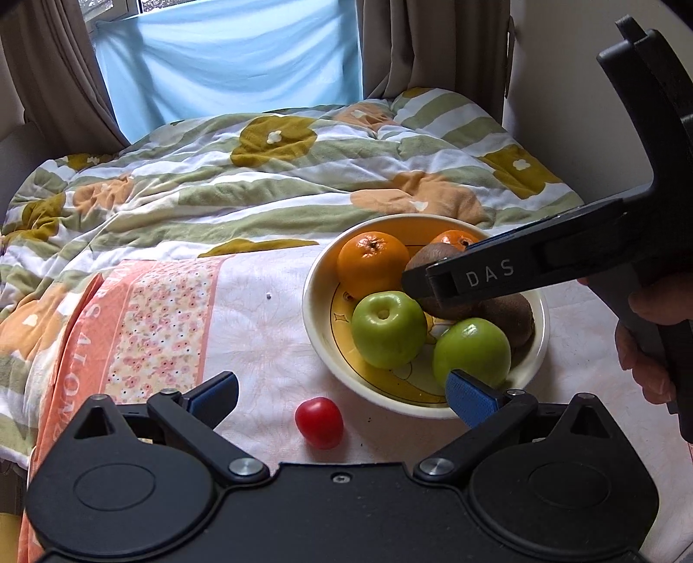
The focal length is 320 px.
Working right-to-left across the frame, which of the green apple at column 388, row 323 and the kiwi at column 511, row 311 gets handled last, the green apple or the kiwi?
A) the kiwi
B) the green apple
B
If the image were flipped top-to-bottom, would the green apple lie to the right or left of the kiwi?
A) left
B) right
A
